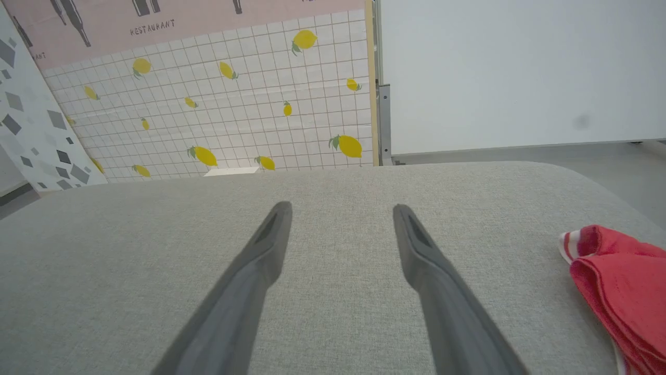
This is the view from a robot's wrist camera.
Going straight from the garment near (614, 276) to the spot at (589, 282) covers 0.6 inches.
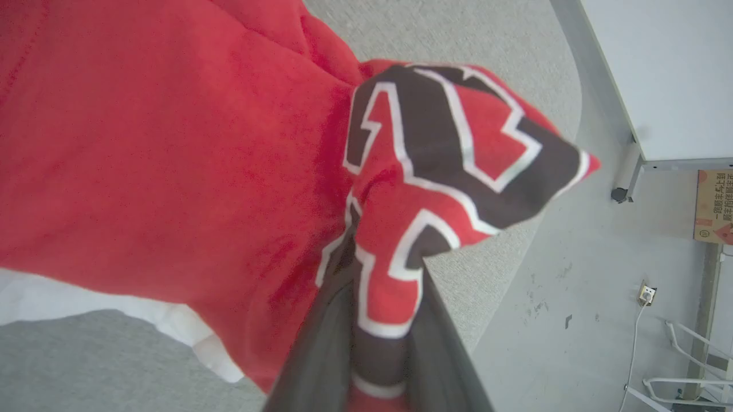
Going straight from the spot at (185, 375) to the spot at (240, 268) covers 3.0 inches.
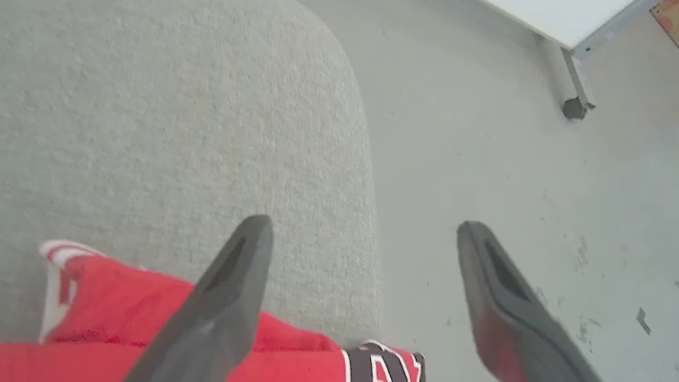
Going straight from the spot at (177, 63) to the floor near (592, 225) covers 42.4 inches.
